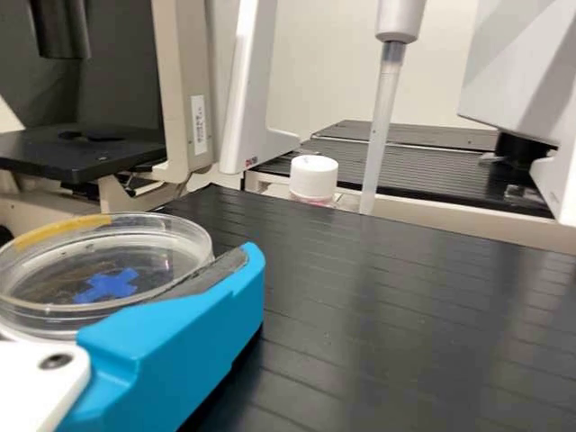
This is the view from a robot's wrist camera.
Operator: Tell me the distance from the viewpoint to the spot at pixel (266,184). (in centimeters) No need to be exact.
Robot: Approx. 39cm.
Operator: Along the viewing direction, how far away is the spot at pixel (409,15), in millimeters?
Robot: Approx. 284mm.
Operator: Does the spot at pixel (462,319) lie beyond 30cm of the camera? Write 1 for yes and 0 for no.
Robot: 0
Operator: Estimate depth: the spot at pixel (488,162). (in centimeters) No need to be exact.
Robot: Approx. 49cm.
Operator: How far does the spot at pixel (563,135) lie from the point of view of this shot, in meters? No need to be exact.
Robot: Approx. 0.29m.
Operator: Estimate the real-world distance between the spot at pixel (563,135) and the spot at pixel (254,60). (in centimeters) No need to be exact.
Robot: Approx. 25cm.
